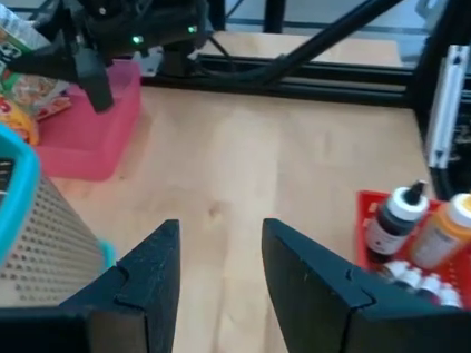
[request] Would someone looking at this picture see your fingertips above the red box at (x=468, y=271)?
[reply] yes
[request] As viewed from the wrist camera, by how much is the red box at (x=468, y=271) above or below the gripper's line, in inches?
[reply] 5.9 inches down
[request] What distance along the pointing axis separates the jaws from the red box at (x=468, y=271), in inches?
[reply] 7.4 inches
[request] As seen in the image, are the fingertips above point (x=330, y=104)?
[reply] no
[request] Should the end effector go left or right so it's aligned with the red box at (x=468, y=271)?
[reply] right
